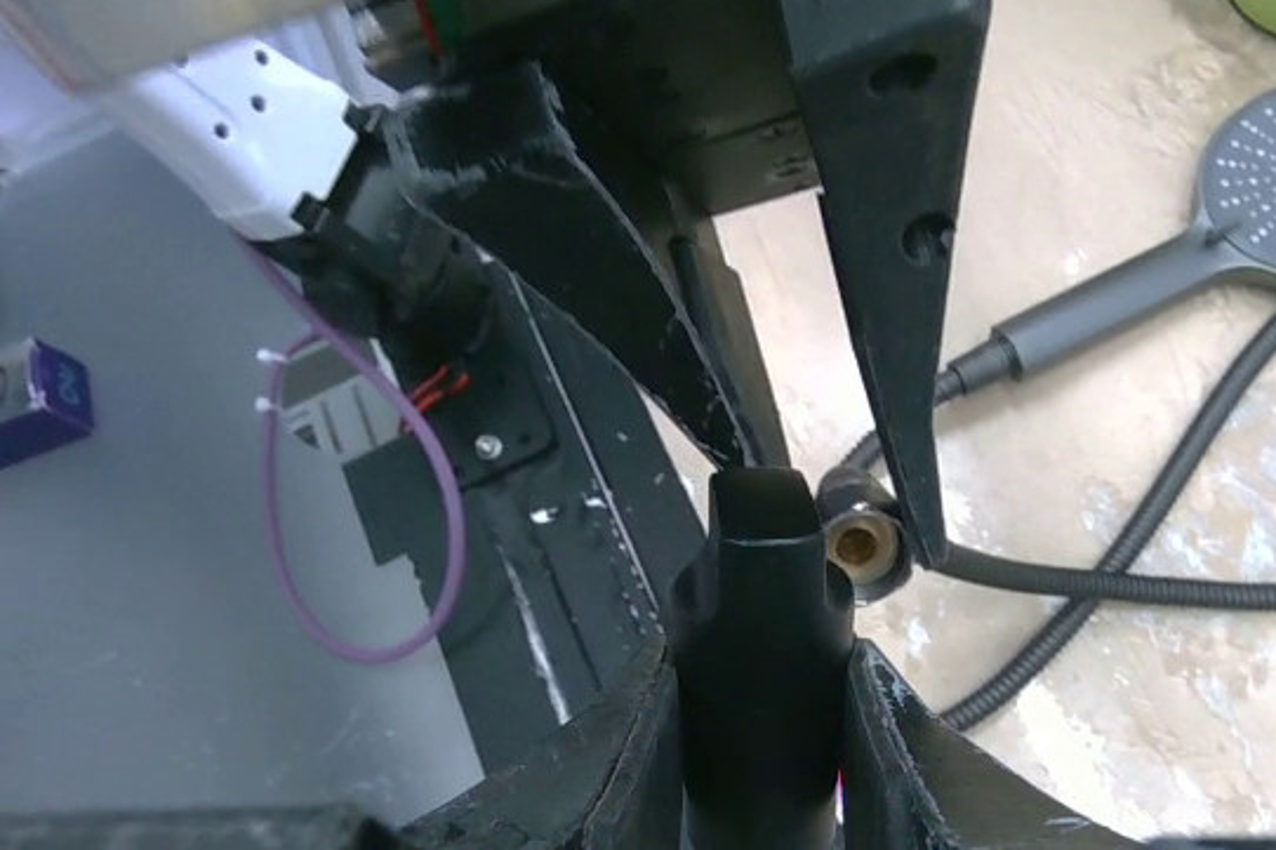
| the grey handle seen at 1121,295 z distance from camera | 46.3 cm. |
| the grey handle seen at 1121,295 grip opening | 3.1 cm. |
